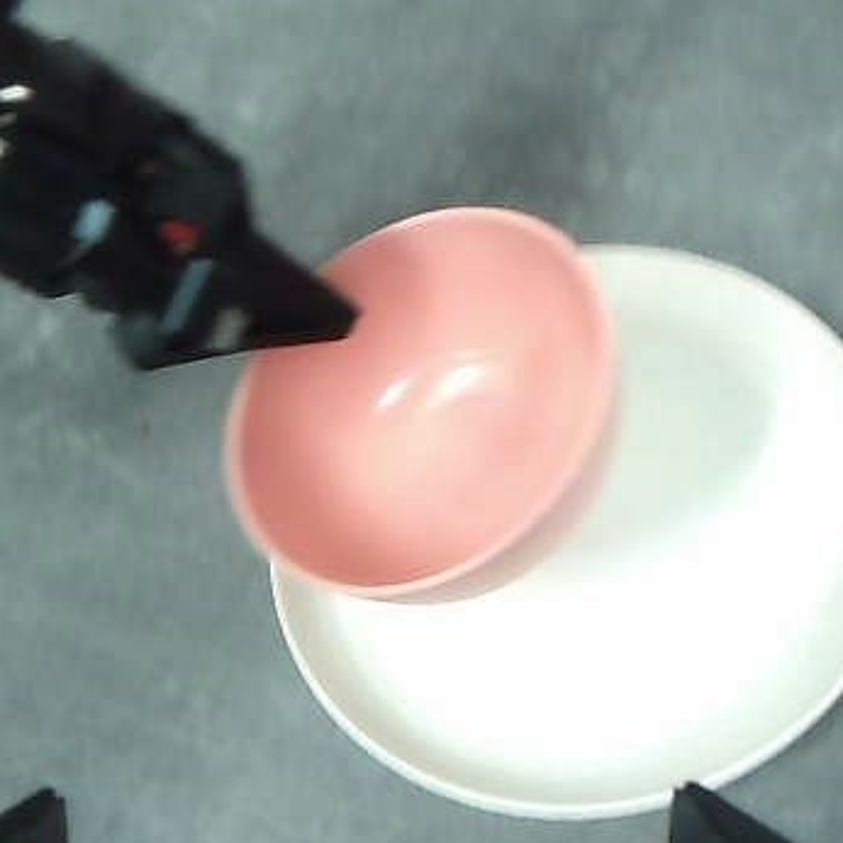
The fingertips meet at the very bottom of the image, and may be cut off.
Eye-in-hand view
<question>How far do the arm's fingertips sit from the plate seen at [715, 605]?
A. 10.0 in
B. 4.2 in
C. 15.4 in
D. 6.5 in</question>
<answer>A</answer>
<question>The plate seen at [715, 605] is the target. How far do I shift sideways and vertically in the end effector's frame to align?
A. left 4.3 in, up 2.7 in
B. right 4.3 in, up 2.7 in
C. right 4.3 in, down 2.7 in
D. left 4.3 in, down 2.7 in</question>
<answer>C</answer>
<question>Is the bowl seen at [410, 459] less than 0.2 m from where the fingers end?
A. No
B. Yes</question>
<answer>A</answer>
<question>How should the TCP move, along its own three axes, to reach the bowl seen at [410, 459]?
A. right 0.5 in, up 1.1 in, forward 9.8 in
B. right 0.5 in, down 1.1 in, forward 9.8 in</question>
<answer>B</answer>
